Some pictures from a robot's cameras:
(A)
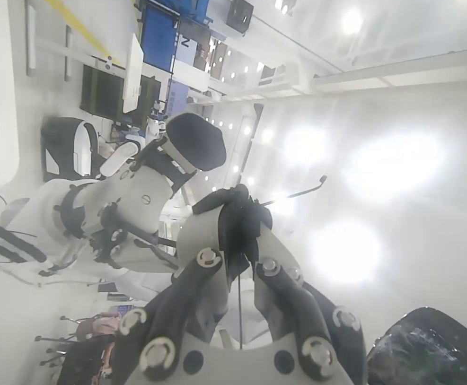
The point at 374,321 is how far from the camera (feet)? approximately 11.4 ft
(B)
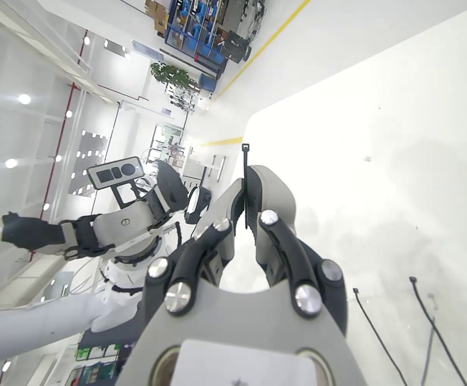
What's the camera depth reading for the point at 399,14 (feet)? approximately 2.6 ft
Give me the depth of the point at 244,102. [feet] approximately 8.8 ft
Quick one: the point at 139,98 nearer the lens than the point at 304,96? no
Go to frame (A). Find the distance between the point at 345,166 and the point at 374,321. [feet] approximately 10.0 ft
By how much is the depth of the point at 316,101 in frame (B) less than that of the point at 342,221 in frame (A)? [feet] 13.0 ft
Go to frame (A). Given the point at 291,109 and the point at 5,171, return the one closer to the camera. the point at 5,171
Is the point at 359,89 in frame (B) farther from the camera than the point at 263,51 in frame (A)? no
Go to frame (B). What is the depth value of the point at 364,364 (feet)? approximately 0.7 ft
